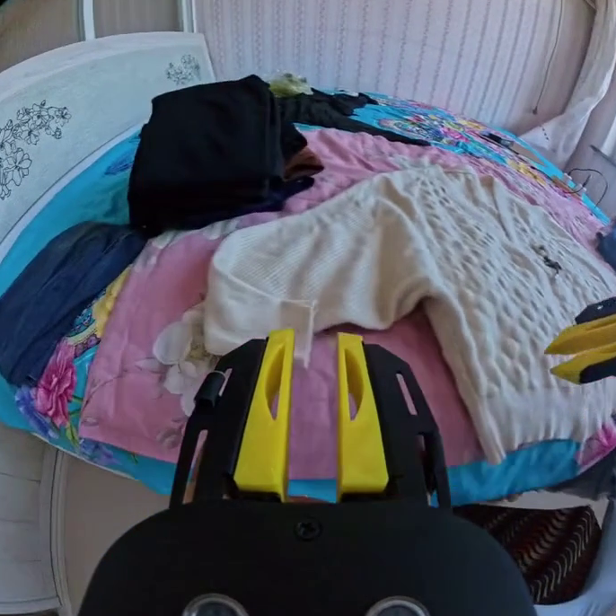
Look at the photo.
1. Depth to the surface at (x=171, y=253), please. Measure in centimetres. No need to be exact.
roughly 32cm
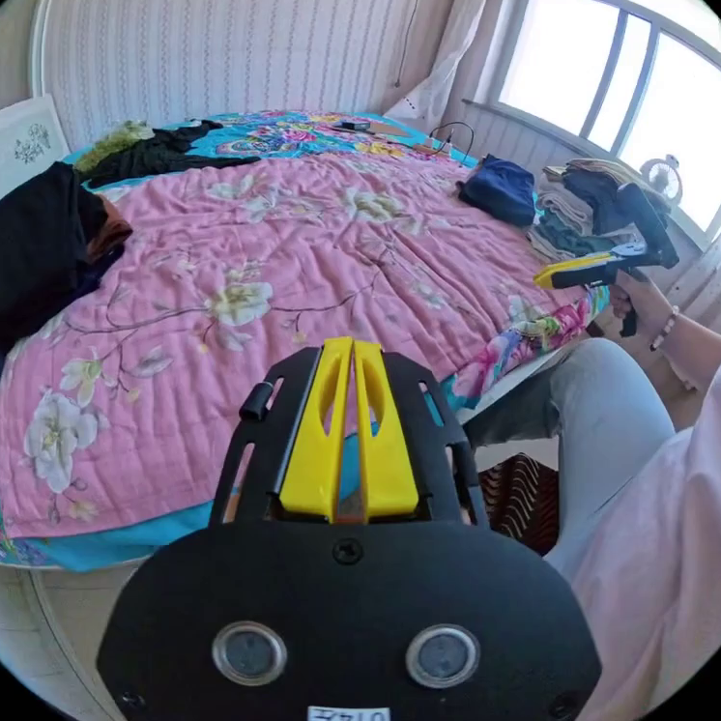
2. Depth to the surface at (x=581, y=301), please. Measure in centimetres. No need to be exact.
roughly 57cm
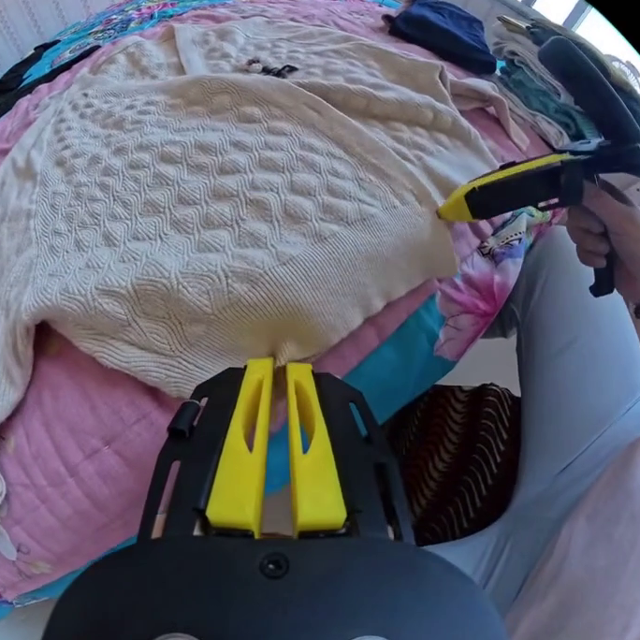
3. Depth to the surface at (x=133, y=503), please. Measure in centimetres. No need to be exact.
roughly 14cm
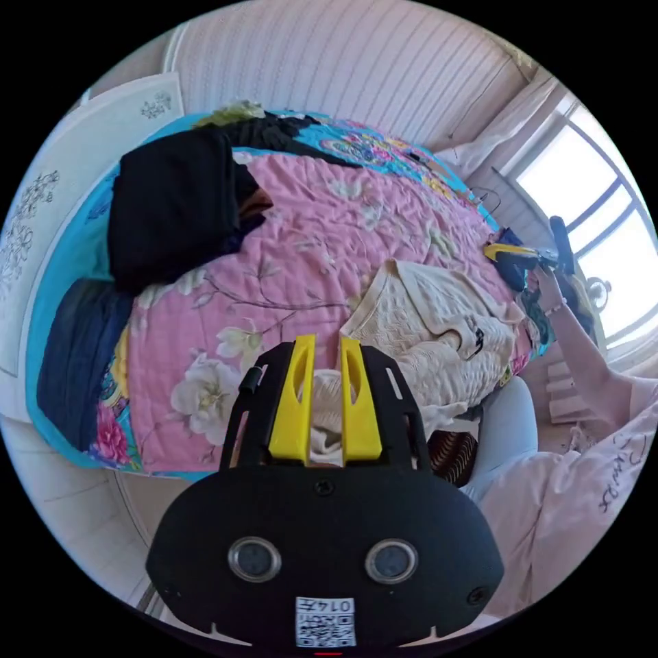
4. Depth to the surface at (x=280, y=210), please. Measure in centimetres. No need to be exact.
roughly 38cm
